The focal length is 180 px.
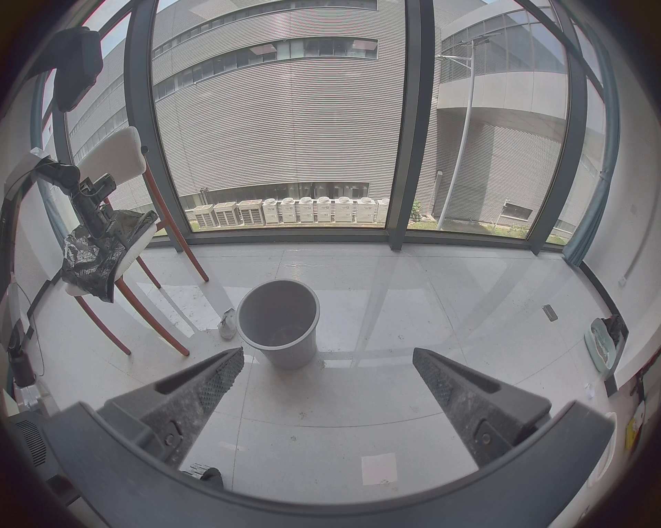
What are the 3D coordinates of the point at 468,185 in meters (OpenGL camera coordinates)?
(0.854, 0.491, -0.877)

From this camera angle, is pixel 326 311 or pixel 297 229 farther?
pixel 297 229

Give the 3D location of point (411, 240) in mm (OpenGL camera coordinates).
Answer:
(518, 156, -1078)

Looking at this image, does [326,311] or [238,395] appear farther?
[326,311]

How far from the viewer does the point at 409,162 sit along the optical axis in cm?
72.4

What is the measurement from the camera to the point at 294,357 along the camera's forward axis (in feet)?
1.54

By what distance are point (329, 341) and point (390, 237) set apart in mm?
709

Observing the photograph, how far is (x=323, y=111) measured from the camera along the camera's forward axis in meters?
0.69

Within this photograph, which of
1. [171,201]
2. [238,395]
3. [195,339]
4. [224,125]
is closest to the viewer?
[238,395]

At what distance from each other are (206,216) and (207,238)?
0.488 ft

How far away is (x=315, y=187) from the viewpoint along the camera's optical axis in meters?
0.95

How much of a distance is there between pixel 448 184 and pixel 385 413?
1166 mm

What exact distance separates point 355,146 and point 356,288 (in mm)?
710

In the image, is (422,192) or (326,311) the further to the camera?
(422,192)

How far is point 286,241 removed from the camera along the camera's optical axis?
1.09 meters

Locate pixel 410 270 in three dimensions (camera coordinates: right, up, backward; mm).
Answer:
(427, -31, -899)

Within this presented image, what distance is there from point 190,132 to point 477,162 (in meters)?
1.64

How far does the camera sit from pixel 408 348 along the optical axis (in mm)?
593

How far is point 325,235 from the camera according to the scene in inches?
42.27

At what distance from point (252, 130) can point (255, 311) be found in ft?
2.83

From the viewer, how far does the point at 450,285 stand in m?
0.81

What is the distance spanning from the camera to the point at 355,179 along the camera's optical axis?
924 mm

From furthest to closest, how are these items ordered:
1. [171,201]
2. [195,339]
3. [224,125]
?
1. [171,201]
2. [224,125]
3. [195,339]
